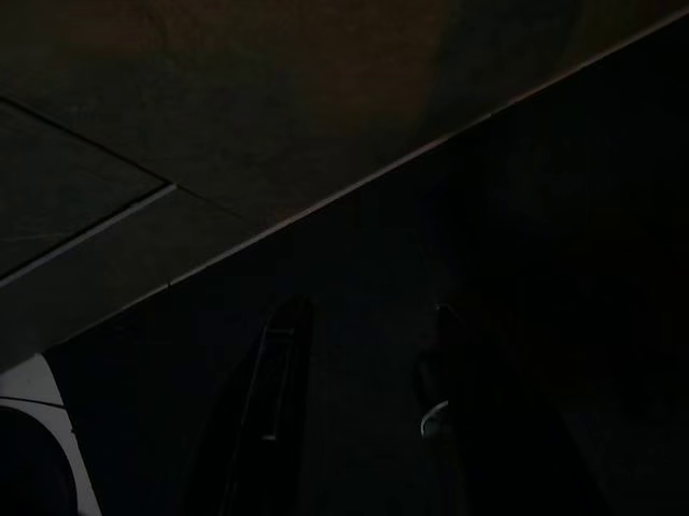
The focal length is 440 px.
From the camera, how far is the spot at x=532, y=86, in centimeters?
Around 56.5 cm
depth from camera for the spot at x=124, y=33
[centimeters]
Around 22.4 cm
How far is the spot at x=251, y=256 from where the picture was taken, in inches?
Around 26.9 in
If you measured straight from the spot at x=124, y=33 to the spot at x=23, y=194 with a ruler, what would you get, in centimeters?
Around 16.1 cm
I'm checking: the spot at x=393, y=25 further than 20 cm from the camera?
Yes
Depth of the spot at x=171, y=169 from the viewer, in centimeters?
Around 36.3 cm
